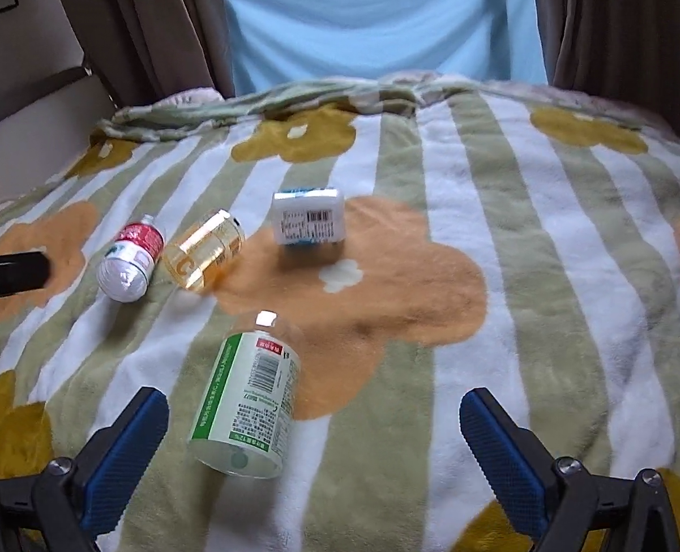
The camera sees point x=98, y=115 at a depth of 914 mm.
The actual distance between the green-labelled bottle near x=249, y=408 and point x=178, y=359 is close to 132 mm.
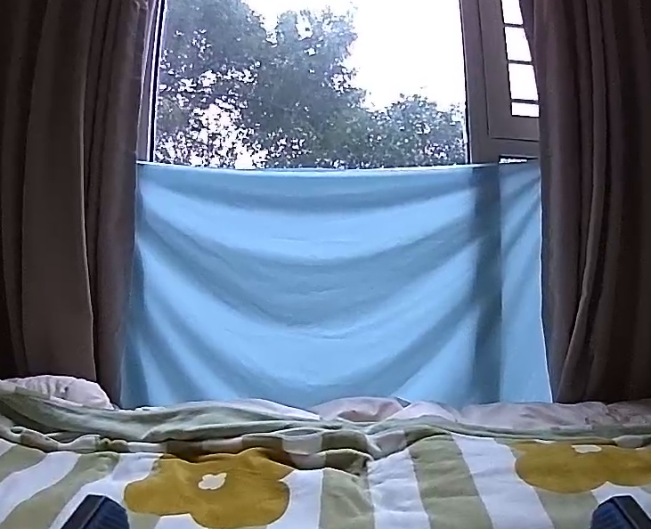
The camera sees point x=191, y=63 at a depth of 1416 mm.
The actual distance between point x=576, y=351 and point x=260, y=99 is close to 1015 mm.
